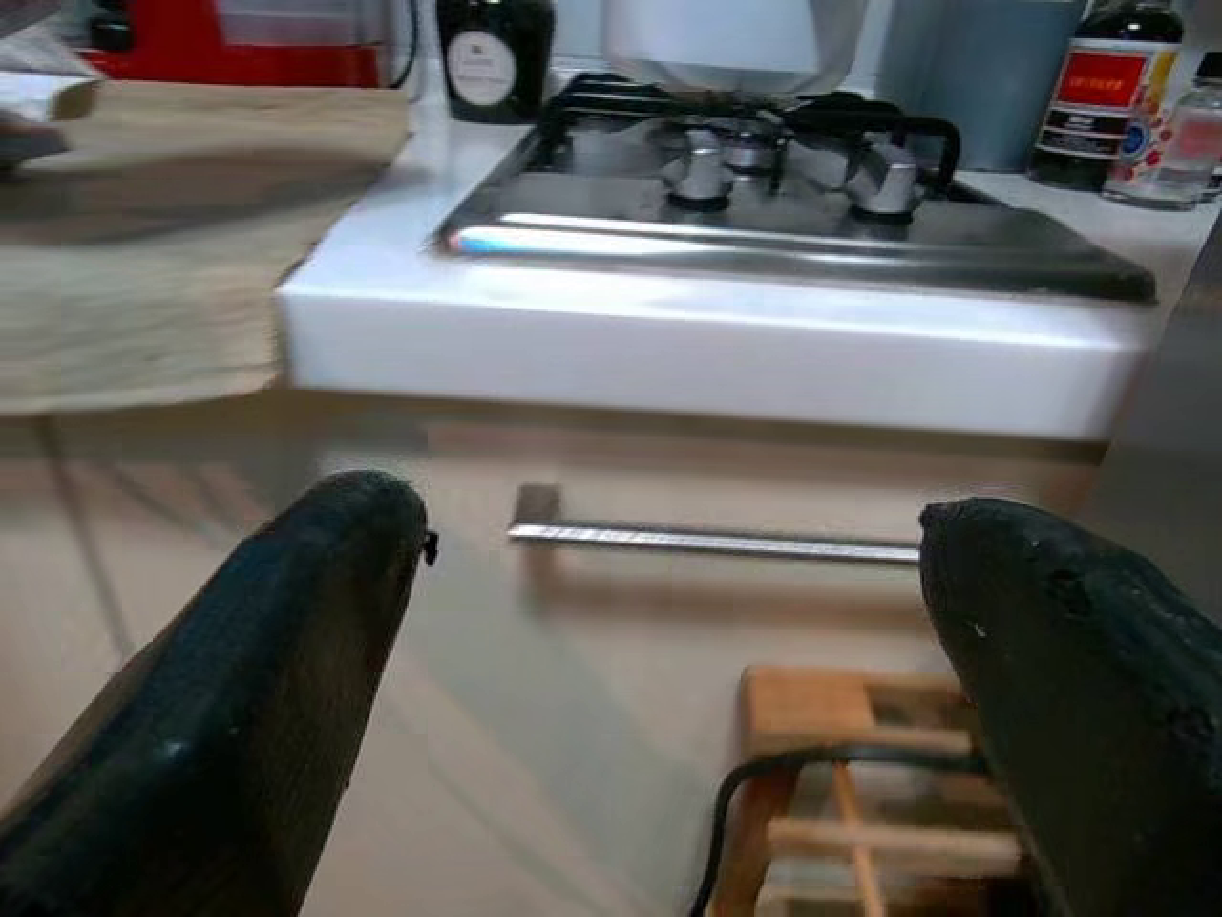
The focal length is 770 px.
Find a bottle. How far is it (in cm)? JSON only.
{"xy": [1127, 46], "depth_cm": 50.5}
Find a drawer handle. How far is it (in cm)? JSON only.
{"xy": [537, 524], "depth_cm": 28.6}
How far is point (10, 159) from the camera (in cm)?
35.0
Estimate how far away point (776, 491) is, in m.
0.297
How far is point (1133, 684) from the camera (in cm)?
6.3
